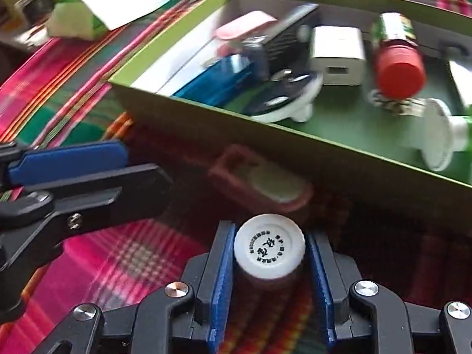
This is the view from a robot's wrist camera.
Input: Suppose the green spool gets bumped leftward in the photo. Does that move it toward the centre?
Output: yes
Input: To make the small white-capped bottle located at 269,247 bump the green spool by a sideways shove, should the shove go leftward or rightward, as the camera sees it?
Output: rightward
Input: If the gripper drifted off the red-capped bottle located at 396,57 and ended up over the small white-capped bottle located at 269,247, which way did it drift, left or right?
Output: left
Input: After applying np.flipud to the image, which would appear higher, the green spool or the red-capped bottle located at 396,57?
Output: the green spool
